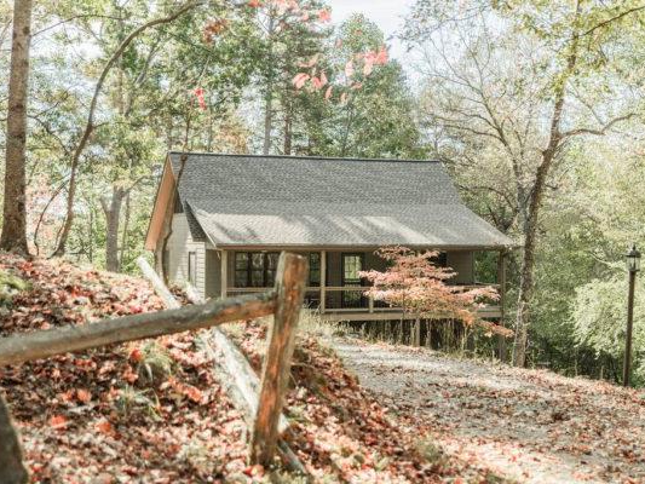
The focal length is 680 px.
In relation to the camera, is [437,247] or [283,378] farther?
[437,247]

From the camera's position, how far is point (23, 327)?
245 inches

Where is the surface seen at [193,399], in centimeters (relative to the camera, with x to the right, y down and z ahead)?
(-107, 131, 568)

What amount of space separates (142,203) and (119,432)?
36518 mm

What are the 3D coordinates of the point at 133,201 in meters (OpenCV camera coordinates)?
(-11.57, -2.49, 42.05)

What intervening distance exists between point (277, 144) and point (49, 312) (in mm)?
36448

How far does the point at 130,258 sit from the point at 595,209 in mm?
26338

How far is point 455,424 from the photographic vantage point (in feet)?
25.7

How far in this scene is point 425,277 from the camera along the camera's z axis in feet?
59.9

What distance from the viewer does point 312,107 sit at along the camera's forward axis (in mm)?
39647

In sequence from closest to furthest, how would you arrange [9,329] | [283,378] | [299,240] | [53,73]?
[283,378], [9,329], [299,240], [53,73]

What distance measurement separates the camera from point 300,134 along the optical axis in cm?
4116

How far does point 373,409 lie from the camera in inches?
283

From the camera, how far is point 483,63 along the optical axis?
2091 centimetres

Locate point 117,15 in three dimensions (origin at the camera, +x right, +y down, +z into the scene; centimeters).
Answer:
(-630, -700, 2115)

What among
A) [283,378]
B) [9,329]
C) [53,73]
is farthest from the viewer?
[53,73]

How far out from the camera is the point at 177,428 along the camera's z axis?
17.2ft

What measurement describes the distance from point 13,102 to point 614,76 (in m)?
20.6

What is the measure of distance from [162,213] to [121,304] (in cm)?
1935

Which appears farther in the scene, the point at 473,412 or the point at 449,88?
the point at 449,88

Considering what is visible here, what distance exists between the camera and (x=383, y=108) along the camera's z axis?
123 ft

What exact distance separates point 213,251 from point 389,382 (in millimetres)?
13768

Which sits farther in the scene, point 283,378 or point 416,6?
point 416,6
